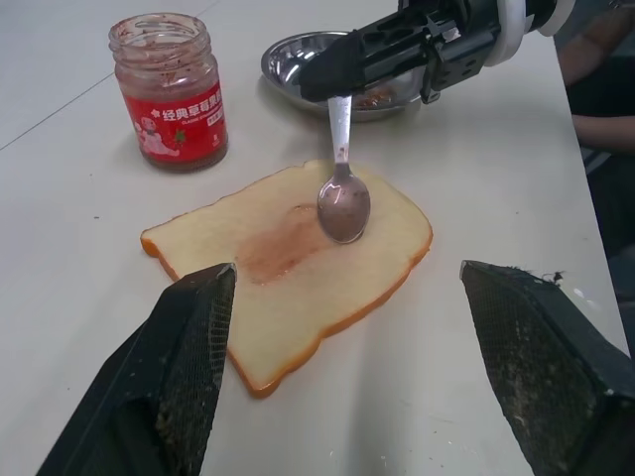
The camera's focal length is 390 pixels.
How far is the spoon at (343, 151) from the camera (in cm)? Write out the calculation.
Physical size ~ 8.3 cm
Opposite edges: (343, 96), (343, 243)
Apparent size = 243 - 96 = 147 px
Depth = focal length * physical size / apparent size = 390 * 8.3 / 147 = 22.0 cm
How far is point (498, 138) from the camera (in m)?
0.300
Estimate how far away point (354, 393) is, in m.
0.164
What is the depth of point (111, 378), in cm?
6.2
